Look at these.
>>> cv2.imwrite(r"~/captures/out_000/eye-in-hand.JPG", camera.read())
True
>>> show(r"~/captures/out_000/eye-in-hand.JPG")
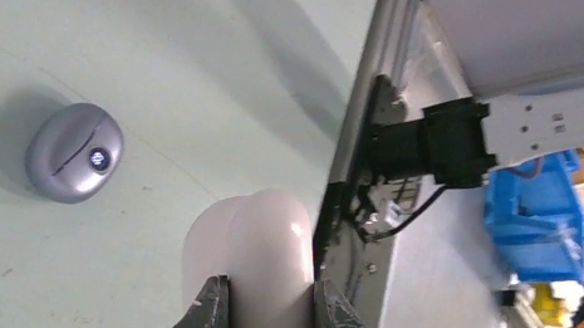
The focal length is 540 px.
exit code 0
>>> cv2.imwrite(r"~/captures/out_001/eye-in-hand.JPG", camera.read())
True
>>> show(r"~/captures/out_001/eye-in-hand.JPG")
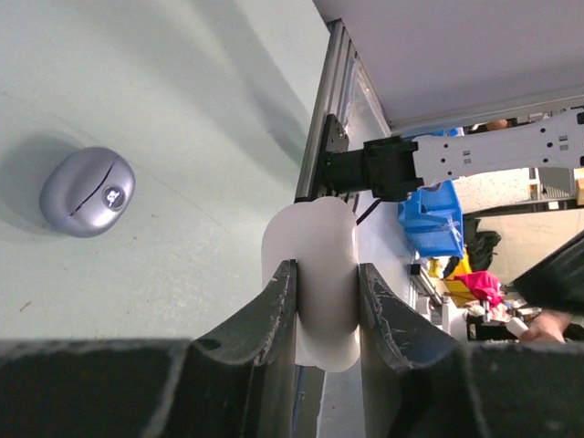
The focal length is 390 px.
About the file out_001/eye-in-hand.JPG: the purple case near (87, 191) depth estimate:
0.247 metres
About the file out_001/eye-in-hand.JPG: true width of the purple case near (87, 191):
0.062 metres
